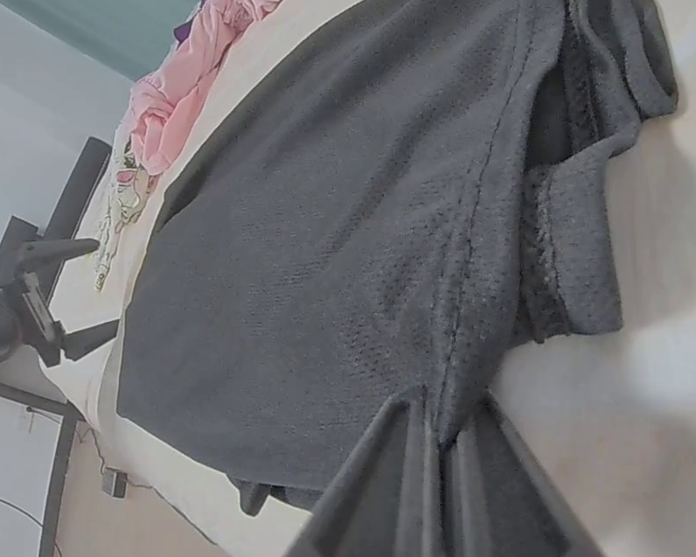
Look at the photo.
Distance of the spot at (374, 198) relative to the spot at (429, 61)?
A. 96 mm B. 28 mm C. 52 mm D. 178 mm
C. 52 mm
How much distance separates the camera from the spot at (253, 244)?
A. 109 mm B. 327 mm C. 566 mm D. 188 mm
D. 188 mm
What is the distance between the camera and the spot at (429, 61)?
A. 141 mm B. 75 mm
A. 141 mm
